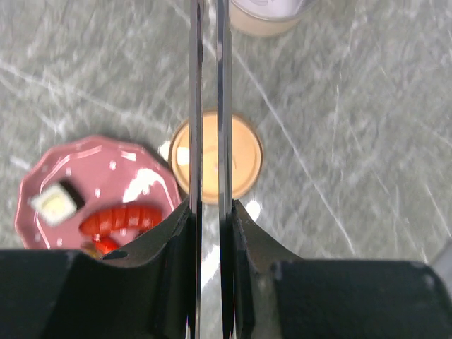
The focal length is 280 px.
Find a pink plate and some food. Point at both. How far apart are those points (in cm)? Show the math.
Pink plate: at (111, 173), depth: about 32.5 cm
Food: at (58, 201), depth: about 30.4 cm
Offset across the image: about 6.0 cm
Depth offset = 32.5 - 30.4 = 2.1 cm
Distance = sqrt(offset across the image^2 + depth offset^2) = sqrt(6.0^2 + 2.1^2) = 6.4 cm
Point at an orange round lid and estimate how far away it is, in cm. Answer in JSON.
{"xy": [247, 148], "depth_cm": 33.1}
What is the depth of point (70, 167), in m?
0.321
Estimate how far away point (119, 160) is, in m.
0.322
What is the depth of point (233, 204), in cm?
13.3
